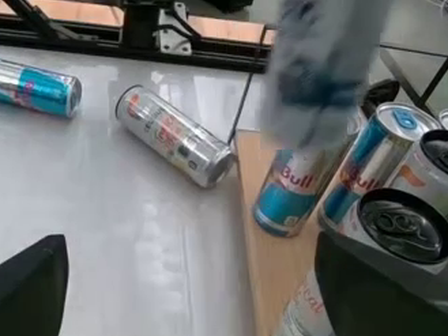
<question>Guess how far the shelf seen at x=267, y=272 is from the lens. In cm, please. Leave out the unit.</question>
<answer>40.8</answer>
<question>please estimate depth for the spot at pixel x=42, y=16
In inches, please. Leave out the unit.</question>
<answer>25.9</answer>
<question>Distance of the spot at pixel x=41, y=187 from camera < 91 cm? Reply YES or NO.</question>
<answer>YES</answer>
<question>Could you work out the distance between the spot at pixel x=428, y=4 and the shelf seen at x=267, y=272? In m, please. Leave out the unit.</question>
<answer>4.450</answer>
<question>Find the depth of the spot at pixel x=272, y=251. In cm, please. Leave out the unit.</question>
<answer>42.8</answer>
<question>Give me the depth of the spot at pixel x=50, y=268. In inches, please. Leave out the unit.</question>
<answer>3.3</answer>
